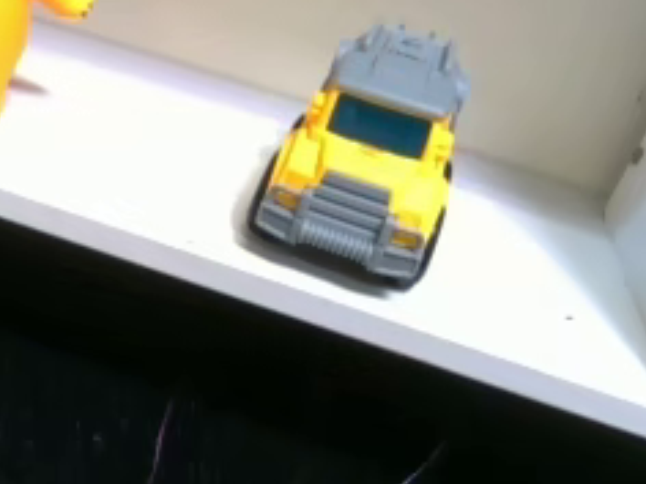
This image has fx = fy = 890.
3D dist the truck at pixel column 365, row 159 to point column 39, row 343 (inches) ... 7
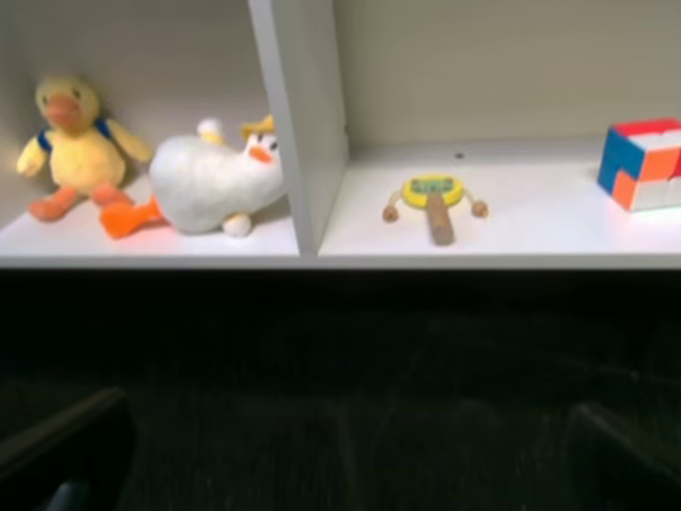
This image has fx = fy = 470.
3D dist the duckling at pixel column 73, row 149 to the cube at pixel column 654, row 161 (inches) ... 19
